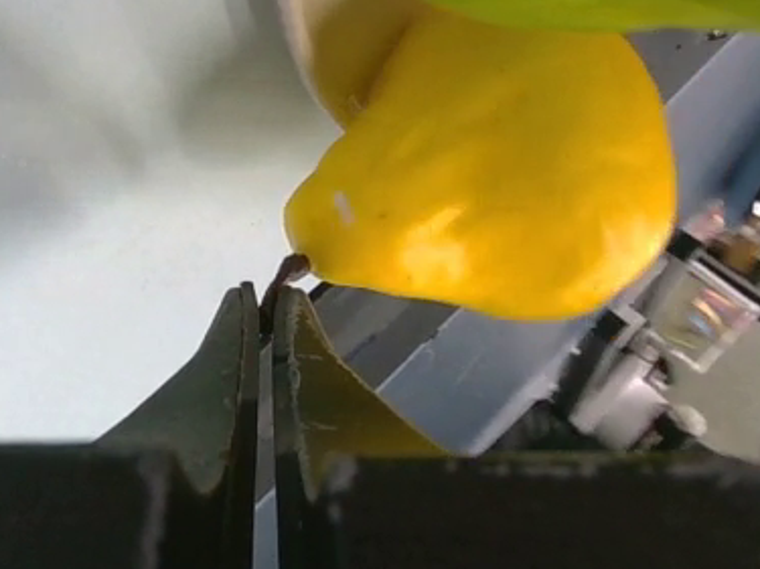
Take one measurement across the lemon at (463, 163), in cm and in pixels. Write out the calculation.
Real span: about 7.7 cm
Endpoints: (332, 145), (673, 192)
Span in the image = sqrt((673 - 332)^2 + (192 - 145)^2) = 344 px
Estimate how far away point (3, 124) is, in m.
0.14
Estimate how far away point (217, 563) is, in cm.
5.3
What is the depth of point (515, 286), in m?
0.17
